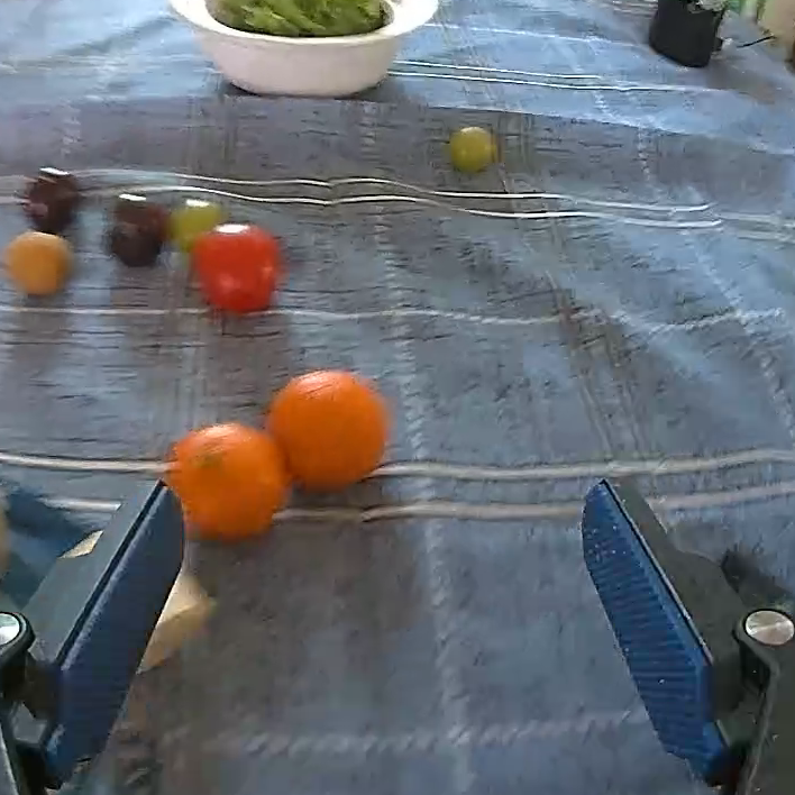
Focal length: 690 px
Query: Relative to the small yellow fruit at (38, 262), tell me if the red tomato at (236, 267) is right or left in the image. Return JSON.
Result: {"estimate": "right"}
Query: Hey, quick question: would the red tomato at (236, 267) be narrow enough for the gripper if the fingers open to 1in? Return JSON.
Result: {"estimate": false}
